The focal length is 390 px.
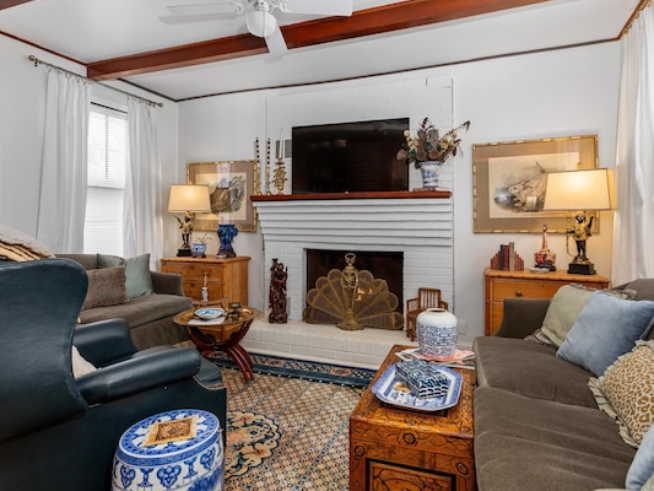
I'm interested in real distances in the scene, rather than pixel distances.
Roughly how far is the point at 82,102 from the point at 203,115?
1225 millimetres

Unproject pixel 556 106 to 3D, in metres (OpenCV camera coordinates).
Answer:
(1.92, -1.17, 3.19)

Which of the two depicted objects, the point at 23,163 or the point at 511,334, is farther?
the point at 23,163

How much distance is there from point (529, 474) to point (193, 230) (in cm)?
413

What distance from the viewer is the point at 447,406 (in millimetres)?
1344

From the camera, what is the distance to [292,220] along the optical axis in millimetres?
3921

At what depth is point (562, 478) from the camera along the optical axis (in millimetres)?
978

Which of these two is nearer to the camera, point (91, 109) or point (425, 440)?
point (425, 440)

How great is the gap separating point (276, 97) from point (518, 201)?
8.60 ft

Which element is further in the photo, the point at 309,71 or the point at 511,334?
the point at 309,71

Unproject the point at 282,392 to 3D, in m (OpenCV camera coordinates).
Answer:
(-0.29, 0.99, 2.67)

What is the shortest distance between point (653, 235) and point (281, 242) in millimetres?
3040

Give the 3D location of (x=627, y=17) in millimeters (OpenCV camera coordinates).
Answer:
(2154, -1629, 2705)

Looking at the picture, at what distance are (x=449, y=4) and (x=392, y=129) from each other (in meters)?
1.24

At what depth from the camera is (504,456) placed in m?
1.09

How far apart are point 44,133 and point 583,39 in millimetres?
4496

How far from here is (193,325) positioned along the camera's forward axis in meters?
2.71

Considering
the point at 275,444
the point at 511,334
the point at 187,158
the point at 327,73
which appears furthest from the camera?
the point at 187,158

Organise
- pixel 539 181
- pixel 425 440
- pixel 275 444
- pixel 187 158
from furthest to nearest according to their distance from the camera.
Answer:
pixel 187 158 → pixel 539 181 → pixel 275 444 → pixel 425 440

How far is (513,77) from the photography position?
131 inches

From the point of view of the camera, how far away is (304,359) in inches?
132

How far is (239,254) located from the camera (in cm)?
440

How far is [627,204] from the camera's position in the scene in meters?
2.57
